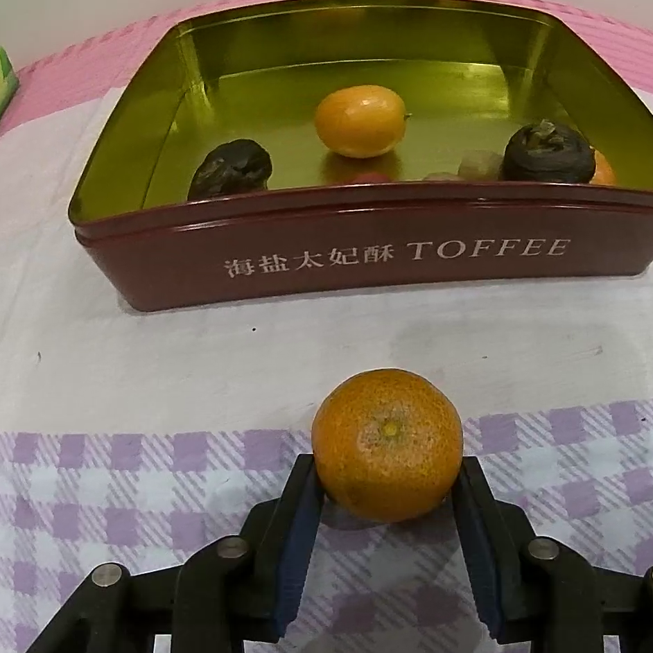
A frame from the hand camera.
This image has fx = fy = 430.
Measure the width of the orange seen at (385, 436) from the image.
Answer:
3.9 cm.
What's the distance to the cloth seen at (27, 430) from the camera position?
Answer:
12.3 cm.
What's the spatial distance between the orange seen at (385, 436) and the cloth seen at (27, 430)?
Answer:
14.4 cm.
